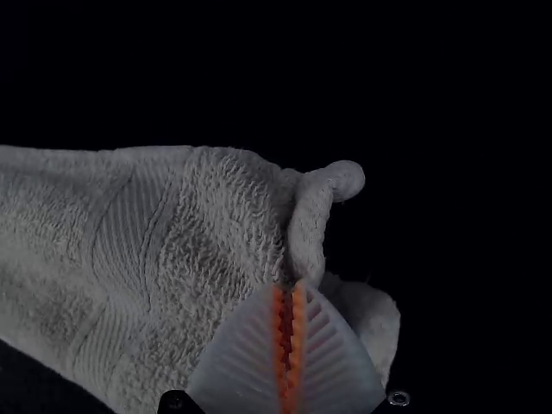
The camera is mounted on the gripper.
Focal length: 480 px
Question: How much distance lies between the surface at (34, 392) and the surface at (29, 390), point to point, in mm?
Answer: 5

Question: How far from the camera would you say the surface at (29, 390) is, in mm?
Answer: 237

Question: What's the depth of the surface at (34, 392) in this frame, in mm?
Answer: 236

